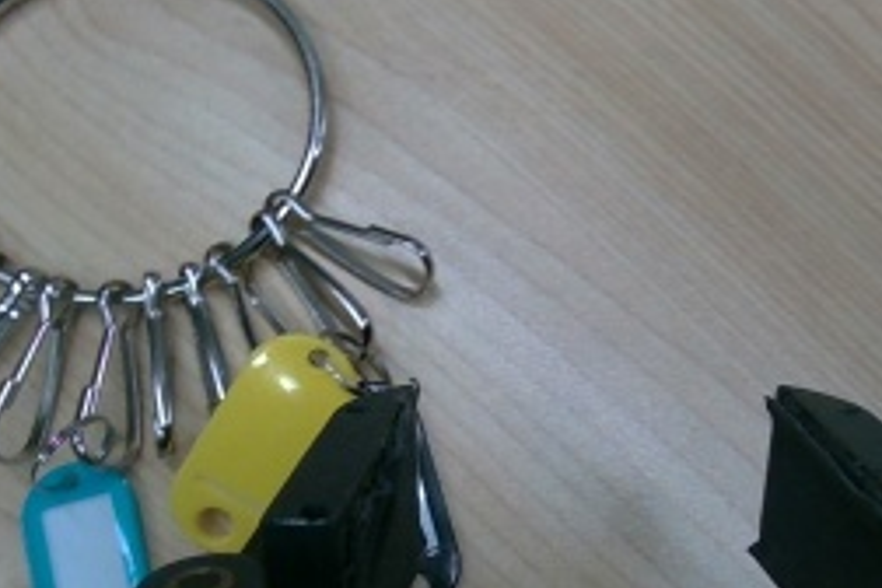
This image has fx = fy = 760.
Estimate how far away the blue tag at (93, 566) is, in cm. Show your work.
Physical size ≈ 2.2 cm
Endpoints: (29, 578), (149, 556)
Size in the image = √((149 − 29)² + (578 − 556)²) = 122 px
Depth = focal length × physical size / size in the image = 760 × 2.2 / 122 = 13.7 cm
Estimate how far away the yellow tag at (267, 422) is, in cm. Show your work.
Physical size ≈ 4.5 cm
Endpoints: (185, 533), (328, 342)
Size in the image = √((328 − 185)² + (533 − 342)²) = 239 px
Depth = focal length × physical size / size in the image = 760 × 4.5 / 239 = 14.3 cm
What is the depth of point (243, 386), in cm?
13.8
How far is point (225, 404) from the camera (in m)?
0.139
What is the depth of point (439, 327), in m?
0.161
